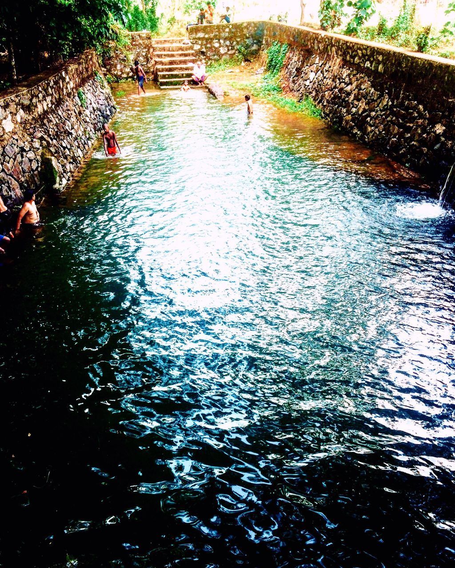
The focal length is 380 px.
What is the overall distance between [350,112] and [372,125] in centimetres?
159

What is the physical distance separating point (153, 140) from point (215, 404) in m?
12.0

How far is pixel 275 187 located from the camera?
10.3 metres

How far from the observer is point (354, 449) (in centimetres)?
401

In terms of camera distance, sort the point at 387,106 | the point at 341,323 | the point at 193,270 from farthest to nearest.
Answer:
the point at 387,106
the point at 193,270
the point at 341,323

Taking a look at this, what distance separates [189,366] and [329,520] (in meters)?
2.45

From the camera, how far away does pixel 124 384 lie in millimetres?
4906

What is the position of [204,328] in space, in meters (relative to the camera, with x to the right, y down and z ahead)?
(-0.34, 0.66, 5.78)

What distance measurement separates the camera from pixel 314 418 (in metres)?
4.39

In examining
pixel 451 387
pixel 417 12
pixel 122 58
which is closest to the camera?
pixel 451 387

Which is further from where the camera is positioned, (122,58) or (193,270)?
(122,58)

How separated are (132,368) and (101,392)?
1.66ft

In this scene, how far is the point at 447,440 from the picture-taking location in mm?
4047

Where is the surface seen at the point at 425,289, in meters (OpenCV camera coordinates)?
(3.25, 0.08, 6.32)

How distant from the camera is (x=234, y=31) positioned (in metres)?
25.6

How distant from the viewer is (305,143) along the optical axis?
13195mm

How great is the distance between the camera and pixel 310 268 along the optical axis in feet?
23.2

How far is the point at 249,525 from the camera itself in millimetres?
3387

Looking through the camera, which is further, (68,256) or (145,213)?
(145,213)

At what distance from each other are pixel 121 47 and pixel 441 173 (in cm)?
2211

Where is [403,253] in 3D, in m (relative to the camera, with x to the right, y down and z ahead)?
(3.32, -0.58, 7.28)

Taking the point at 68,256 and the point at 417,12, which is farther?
the point at 417,12

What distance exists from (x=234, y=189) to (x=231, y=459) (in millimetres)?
7653
